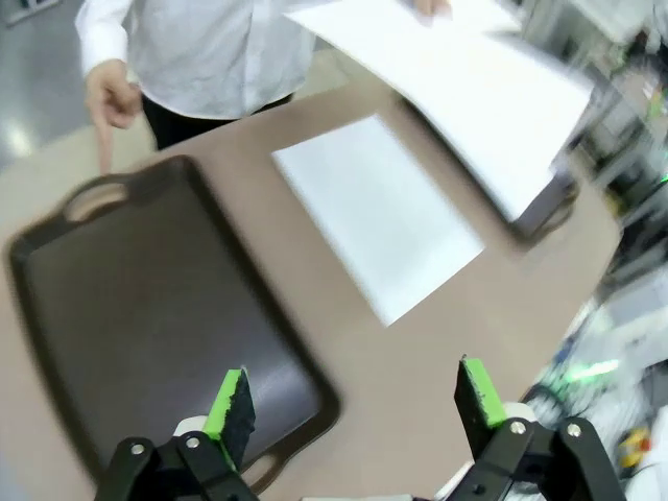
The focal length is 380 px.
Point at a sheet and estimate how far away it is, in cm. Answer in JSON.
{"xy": [400, 239], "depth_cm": 54.4}
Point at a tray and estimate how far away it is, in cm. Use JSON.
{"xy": [144, 300], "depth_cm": 40.3}
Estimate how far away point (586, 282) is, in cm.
64.2
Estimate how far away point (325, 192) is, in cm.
54.0
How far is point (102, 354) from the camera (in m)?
0.362
